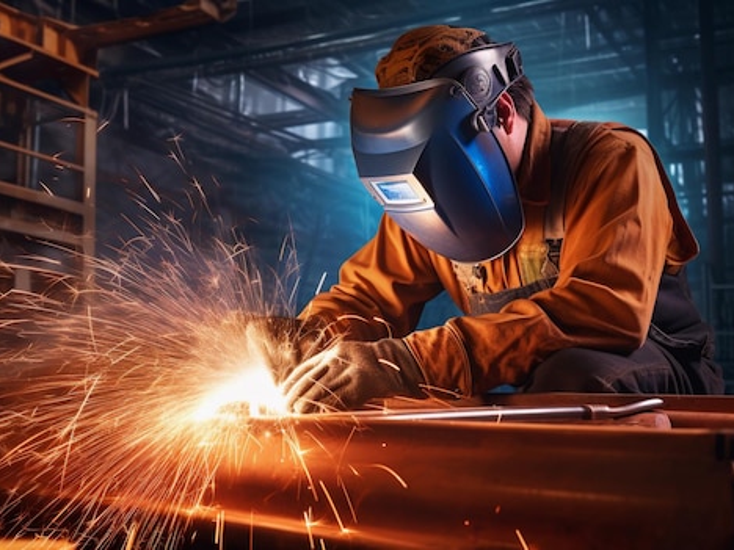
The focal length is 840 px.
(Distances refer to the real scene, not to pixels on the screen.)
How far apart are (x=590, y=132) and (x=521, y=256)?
1.14 feet

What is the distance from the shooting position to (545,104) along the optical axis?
10055 mm

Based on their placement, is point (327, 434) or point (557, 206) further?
point (557, 206)

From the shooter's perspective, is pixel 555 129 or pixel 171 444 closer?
pixel 171 444

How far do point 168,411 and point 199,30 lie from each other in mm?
7590

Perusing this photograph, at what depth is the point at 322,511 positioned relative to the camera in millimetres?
1046

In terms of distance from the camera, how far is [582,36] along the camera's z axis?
934 centimetres

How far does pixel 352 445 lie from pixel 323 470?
0.05 metres

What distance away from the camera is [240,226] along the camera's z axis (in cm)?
1063

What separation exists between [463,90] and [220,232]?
8.06 metres

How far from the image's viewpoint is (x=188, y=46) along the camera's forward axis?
8.55 meters

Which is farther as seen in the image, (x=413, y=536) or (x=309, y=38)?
(x=309, y=38)

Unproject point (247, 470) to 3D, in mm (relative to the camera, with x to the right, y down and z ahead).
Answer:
(-161, 264, 1132)

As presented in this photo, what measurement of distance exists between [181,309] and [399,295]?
2.16 feet

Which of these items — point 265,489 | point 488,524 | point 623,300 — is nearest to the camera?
point 488,524

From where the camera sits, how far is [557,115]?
420 inches

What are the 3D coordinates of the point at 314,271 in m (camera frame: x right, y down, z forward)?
(-0.75, -0.04, 11.99)

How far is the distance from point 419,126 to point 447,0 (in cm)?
589

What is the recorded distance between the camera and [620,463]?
33.0 inches

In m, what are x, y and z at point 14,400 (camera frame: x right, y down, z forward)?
(-0.67, 0.24, 1.61)

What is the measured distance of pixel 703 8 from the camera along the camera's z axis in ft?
23.3

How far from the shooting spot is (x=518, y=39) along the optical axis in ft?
29.5

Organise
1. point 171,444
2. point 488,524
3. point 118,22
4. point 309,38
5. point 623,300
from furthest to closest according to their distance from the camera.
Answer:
point 309,38 > point 118,22 > point 623,300 > point 171,444 > point 488,524
